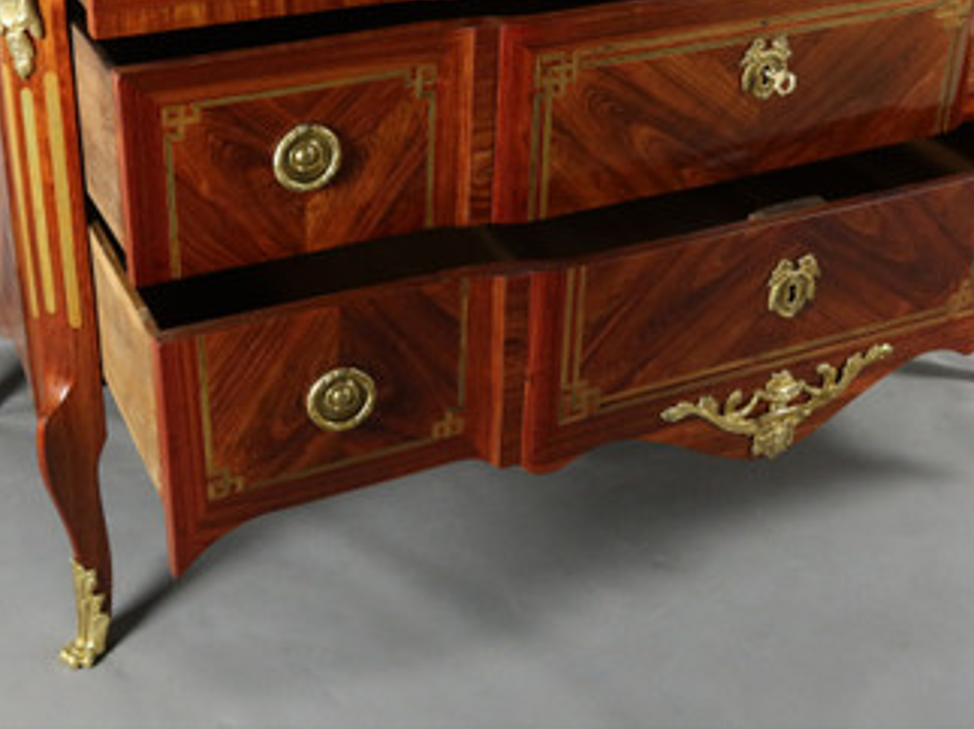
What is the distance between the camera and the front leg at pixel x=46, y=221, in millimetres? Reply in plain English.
The front leg at pixel x=46, y=221 appears at a camera distance of 2290 mm.
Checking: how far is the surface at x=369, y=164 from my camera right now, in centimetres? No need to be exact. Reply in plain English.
Measured from the camera, the surface at x=369, y=164 is 233 cm away.
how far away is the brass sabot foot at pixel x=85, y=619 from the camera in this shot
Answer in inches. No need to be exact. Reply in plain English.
The camera is separated from the brass sabot foot at pixel x=85, y=619 by 99 in.
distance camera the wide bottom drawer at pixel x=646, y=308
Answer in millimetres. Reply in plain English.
The camera sees the wide bottom drawer at pixel x=646, y=308 at a depth of 2459 mm.
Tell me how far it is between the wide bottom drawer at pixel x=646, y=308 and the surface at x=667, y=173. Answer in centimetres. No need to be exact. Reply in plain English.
The distance of the wide bottom drawer at pixel x=646, y=308 from the surface at x=667, y=173 is about 14 cm.
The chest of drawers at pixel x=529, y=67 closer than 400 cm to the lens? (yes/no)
Yes.
